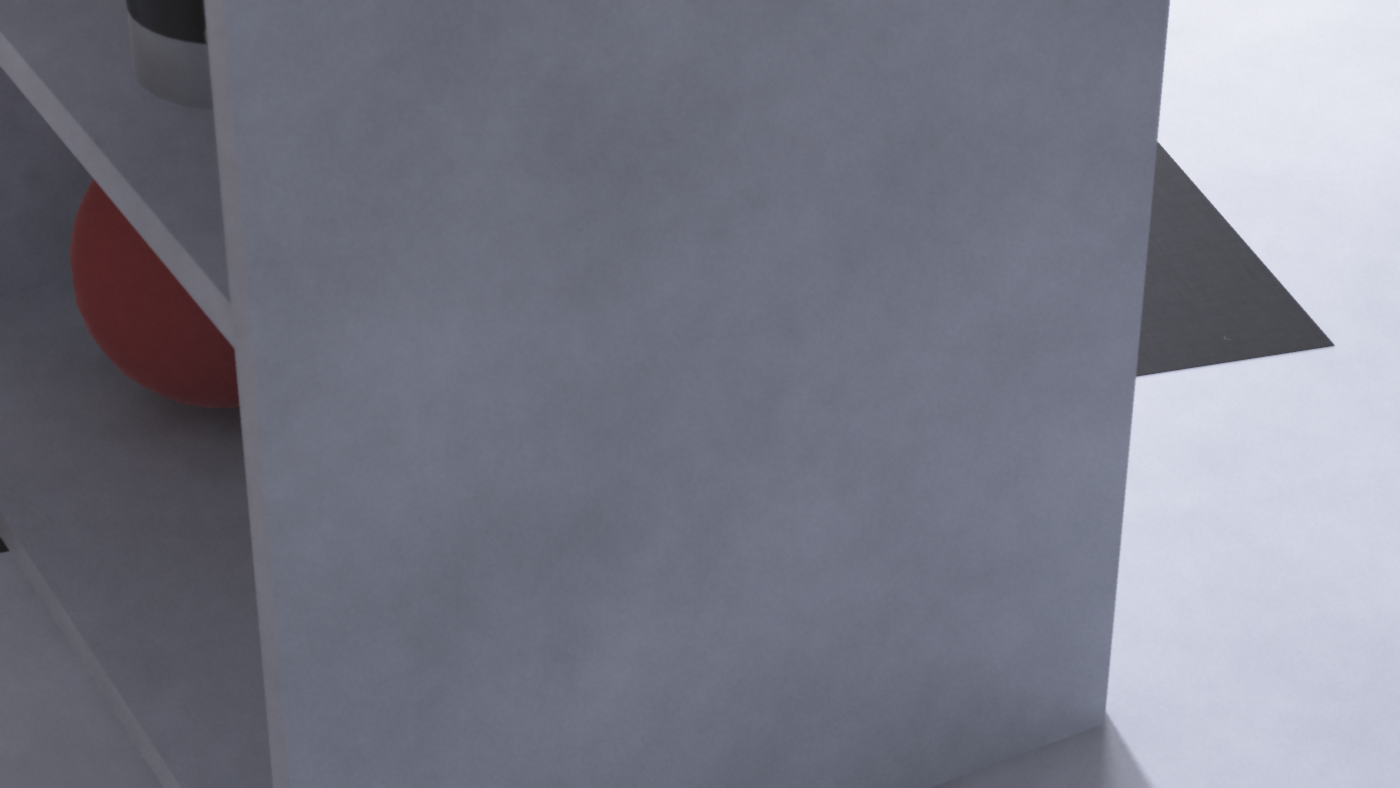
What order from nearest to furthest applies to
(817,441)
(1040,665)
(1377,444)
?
(817,441)
(1040,665)
(1377,444)

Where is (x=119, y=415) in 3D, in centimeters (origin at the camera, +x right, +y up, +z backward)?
(-15.5, -0.6, -84.7)

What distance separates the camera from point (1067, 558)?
28.29 inches

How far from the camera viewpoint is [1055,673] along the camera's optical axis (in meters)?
0.73

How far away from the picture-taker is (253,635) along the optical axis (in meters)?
0.77

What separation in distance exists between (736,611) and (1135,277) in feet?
0.37

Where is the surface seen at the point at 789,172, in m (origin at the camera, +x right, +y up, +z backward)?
(0.018, 0.043, -0.624)

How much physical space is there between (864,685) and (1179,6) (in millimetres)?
446

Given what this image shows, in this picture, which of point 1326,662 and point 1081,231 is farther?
point 1326,662

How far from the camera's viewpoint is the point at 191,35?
64.4cm

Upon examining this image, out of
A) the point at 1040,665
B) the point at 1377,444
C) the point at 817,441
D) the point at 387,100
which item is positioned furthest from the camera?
the point at 1377,444

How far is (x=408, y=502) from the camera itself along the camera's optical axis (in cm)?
61.6

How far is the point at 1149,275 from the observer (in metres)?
0.93

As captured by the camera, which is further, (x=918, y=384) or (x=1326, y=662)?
(x=1326, y=662)

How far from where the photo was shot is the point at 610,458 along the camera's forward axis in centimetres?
63.6

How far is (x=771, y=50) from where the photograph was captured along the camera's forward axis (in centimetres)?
60.7

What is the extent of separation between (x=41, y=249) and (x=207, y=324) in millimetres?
112

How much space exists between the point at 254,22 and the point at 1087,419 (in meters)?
0.23

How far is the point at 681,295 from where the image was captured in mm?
625

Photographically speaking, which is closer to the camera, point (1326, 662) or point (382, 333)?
point (382, 333)

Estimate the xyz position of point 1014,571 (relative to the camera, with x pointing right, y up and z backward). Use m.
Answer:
(0.070, -0.040, -0.712)

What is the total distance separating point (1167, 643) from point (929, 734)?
3.38 inches

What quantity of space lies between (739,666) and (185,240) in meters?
0.16
